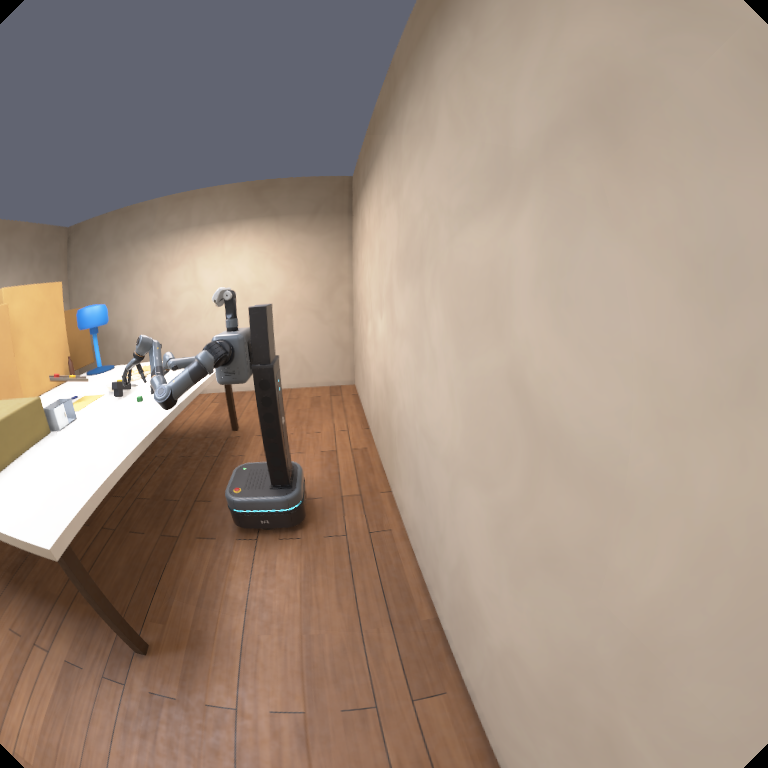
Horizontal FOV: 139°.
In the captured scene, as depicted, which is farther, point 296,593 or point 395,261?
point 395,261

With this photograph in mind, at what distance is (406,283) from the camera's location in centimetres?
138.4

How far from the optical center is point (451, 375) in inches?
37.42

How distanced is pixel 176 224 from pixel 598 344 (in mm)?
4591

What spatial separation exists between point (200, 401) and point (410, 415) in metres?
3.305

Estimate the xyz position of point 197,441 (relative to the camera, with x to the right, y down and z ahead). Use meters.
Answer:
(-1.773, 0.547, 2.624)

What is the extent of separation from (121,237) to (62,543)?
4.450m

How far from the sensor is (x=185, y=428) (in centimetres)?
287.0

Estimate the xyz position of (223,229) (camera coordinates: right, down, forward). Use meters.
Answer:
(-2.039, -1.963, 3.343)

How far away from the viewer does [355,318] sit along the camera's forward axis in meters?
3.768

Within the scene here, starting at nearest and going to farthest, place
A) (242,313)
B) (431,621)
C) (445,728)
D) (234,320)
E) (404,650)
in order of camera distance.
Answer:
1. (445,728)
2. (404,650)
3. (431,621)
4. (234,320)
5. (242,313)

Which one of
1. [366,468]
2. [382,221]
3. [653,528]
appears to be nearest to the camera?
[653,528]

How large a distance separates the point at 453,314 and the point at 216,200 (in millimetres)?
3927

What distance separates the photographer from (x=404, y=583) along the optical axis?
1.315m

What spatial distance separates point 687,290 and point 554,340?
262 mm

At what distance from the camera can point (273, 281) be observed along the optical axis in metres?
3.686

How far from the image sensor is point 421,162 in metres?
1.010

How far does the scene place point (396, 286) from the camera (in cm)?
157.9

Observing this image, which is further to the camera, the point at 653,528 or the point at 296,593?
the point at 296,593

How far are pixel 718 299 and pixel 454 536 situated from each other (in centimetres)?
98.6

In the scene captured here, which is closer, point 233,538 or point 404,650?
point 404,650

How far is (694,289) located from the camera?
212 millimetres

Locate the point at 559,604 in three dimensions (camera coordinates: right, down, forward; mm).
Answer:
(326, 409, 425)
